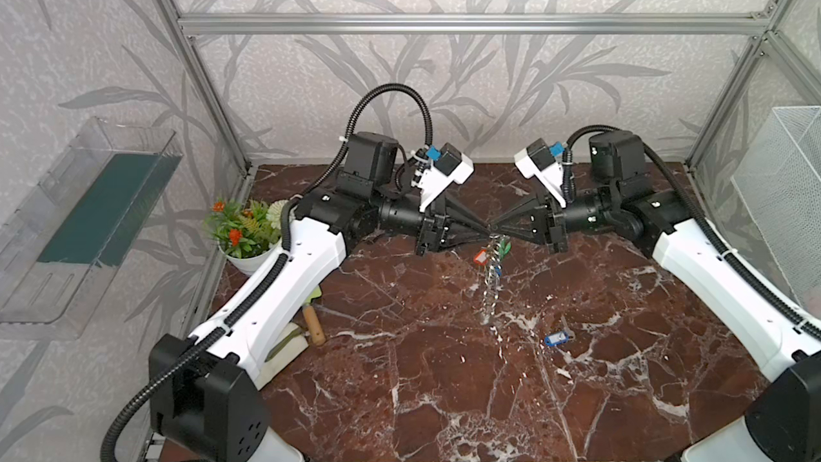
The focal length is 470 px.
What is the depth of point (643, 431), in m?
0.82
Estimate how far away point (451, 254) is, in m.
1.06
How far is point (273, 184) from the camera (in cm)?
120.0
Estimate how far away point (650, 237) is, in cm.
56.8
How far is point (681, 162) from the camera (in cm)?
125.4
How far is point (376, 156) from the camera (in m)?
0.61
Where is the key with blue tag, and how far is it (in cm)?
(561, 337), 92.7 cm
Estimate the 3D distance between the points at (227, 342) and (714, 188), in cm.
119.8
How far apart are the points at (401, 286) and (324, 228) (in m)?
0.49
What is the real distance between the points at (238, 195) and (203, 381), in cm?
82.6
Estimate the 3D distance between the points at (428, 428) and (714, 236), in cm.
56.7
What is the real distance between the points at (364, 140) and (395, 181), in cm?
7.9
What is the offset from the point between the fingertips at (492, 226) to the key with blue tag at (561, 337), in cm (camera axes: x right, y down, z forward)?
15.6, 22.8, 23.4
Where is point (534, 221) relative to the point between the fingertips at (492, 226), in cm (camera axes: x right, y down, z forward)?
5.8, -0.8, -2.1
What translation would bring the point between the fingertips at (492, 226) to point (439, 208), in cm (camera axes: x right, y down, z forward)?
-7.6, -2.7, -4.6
